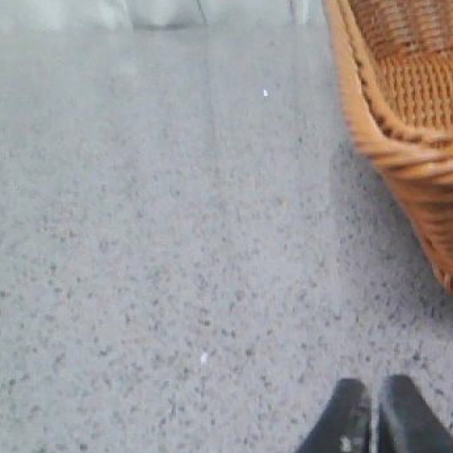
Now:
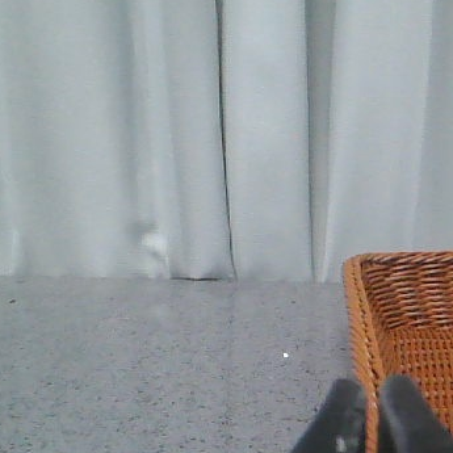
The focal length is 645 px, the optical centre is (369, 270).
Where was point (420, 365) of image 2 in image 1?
[415, 90]
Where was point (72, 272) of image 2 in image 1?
[22, 26]
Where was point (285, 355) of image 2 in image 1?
[265, 92]
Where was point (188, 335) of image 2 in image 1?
[156, 79]
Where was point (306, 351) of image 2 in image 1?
[289, 88]
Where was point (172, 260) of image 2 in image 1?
[131, 5]
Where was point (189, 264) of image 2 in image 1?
[151, 8]
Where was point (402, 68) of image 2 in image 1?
out of view
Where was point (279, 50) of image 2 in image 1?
out of view
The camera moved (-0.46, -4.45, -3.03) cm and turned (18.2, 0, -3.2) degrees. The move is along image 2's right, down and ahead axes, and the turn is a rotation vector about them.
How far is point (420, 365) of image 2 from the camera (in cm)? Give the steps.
Same point in image 1: (415, 90)
Lens distortion: small
Corrected for the turn = (415, 90) rotated by (-18.2, 0, 3.2) degrees = (417, 302)
Disparity in y = 302 − 365 = -63 px
Pixels from centre = 302 − 270 = 32 px
Depth = (focal length × move down − pixels from centre × move ahead) / disparity = (645 × (-4.45) − 32 × (-3.03)) / (-63) = (-2870.25 − (-96.96)) / (-63) = -2773.29 / (-63) = 44.0 cm
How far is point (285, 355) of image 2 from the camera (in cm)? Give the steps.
Same point in image 1: (265, 92)
Lens distortion: small
Corrected for the turn = (265, 92) rotated by (-18.2, 0, 3.2) degrees = (273, 296)
Disparity in y = 296 − 355 = -59 px
Pixels from centre = 296 − 270 = 26 px
Depth = (focal length × move down − pixels from centre × move ahead) / disparity = (645 × (-4.45) − 26 × (-3.03)) / (-59) = (-2870.25 − (-78.78)) / (-59) = -2791.47 / (-59) = 47.3 cm
